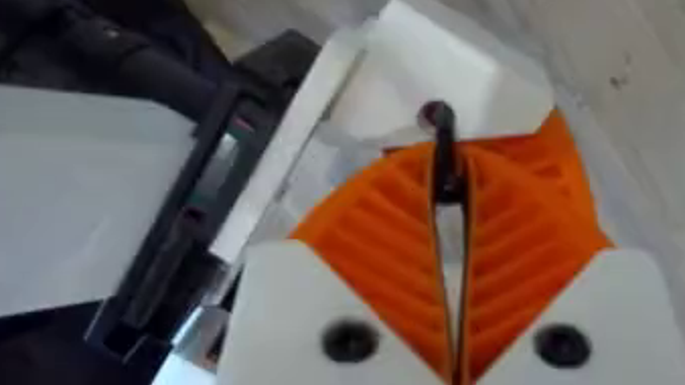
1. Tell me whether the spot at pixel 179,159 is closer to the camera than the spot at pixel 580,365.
no
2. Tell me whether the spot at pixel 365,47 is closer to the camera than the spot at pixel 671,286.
yes
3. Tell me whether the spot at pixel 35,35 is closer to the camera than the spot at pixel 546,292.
no
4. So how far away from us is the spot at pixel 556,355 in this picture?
~115 mm
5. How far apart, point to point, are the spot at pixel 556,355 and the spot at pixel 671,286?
~300 mm
